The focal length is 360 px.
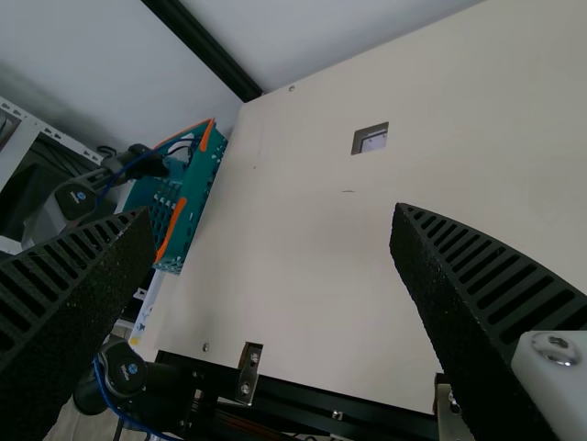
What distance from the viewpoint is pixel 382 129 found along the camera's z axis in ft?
1.878

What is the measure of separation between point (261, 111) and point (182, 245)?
35.3 cm

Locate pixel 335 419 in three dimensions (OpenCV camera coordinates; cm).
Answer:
(4.7, 22.9, 41.1)

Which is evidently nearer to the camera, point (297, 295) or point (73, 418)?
point (297, 295)

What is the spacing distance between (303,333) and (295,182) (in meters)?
0.270

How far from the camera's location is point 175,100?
1.038 metres

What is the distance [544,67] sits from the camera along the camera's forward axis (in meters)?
0.448

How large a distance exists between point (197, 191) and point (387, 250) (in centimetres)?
46.8

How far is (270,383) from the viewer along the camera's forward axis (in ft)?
1.592

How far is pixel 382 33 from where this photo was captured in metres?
0.701

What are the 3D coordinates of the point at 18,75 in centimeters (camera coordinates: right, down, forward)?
(-85.2, -44.6, 110.2)

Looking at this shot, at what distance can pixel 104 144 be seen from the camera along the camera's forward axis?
1371 millimetres

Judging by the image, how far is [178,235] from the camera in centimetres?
74.4

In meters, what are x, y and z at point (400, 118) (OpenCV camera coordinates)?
(0.165, -0.159, 0.560)

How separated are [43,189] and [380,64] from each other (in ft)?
3.611

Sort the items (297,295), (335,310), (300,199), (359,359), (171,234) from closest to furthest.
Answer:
(359,359) < (335,310) < (297,295) < (300,199) < (171,234)

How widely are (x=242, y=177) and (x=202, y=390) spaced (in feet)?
1.336

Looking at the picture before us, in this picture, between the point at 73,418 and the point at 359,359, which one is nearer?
the point at 359,359

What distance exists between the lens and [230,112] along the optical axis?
3.365 feet

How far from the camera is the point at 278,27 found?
746mm

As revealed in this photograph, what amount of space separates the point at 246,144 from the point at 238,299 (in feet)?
1.214

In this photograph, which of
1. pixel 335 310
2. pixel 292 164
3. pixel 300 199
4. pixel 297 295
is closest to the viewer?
pixel 335 310
